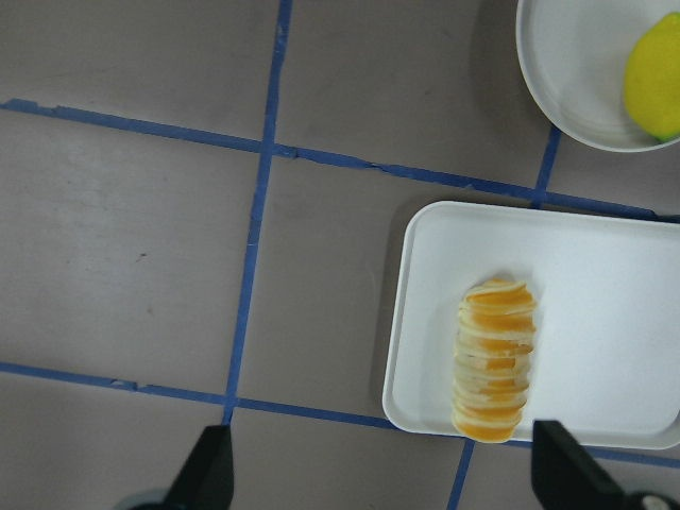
### The spot at pixel 526,133 or the spot at pixel 138,474, which one's closer?
The spot at pixel 526,133 is the nearer one.

### The spot at pixel 138,24 or the spot at pixel 235,495, which one's closer?
The spot at pixel 138,24 is the nearer one.

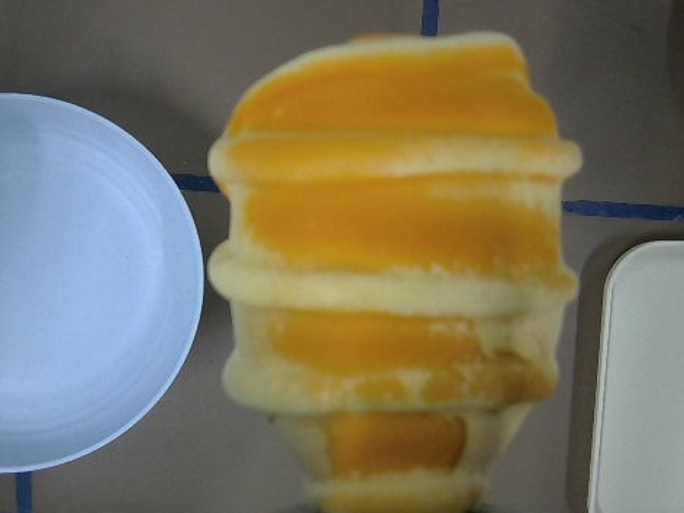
### The spot at pixel 596,157 or the spot at pixel 273,213, which one's closer?
The spot at pixel 273,213 is the nearer one.

### The spot at pixel 561,432 or the spot at pixel 184,323, which one's closer?
The spot at pixel 184,323 is the nearer one.

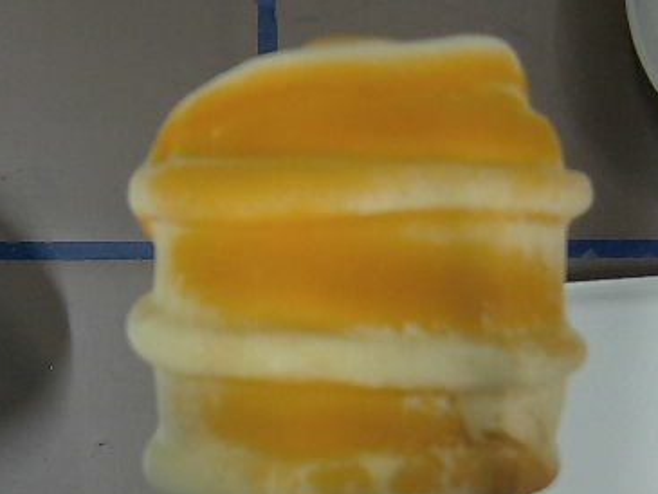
### The spot at pixel 428,469 or the spot at pixel 83,71, which one's closer?
The spot at pixel 428,469 is the nearer one.

### The spot at pixel 69,392 or the spot at pixel 325,60, which one's closer?
The spot at pixel 325,60 is the nearer one.

